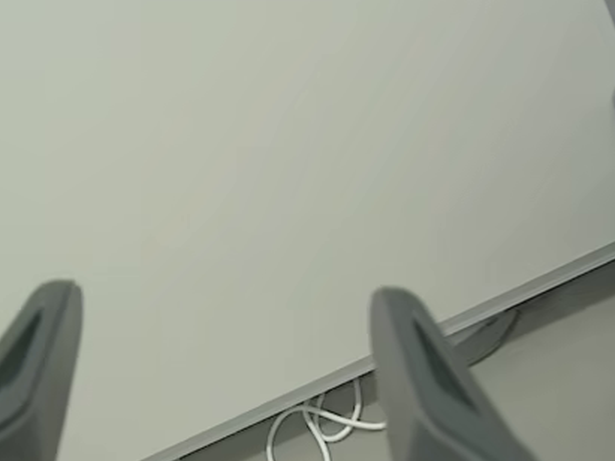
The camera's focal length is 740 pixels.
From the camera, how far is point <87, 8>? A rough figure will do. Say it as you would aloud.
Answer: six hundred seventy-one millimetres
What's the range from the camera to point <503, 365>? A rough figure will do. Say it as you would aloud.
Answer: eight hundred sixty-three millimetres
What's the as-the-crow-flies distance from point <87, 8> to point <325, 99>? A rough figure will do. Say it as you would aloud.
Answer: two hundred thirty-nine millimetres
Is it the case that point <219, 60> is closer to the camera than point <303, 421>?
Answer: yes
